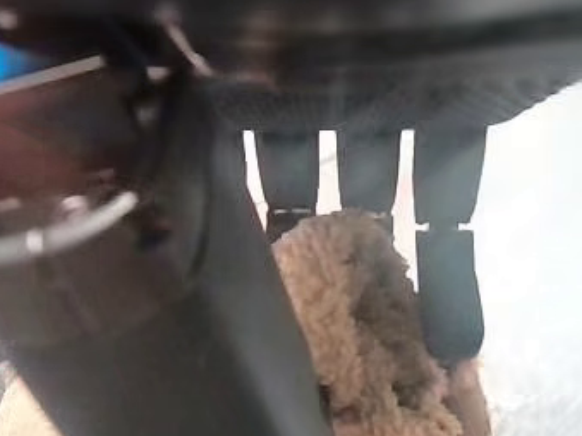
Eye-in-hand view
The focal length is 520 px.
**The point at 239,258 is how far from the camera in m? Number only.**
0.068

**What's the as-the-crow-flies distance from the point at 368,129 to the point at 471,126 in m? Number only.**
0.020

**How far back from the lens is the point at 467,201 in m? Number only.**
0.112

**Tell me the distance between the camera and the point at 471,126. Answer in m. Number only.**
0.093

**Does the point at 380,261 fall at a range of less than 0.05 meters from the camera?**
No

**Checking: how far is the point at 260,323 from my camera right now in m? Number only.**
0.072

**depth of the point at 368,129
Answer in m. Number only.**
0.088

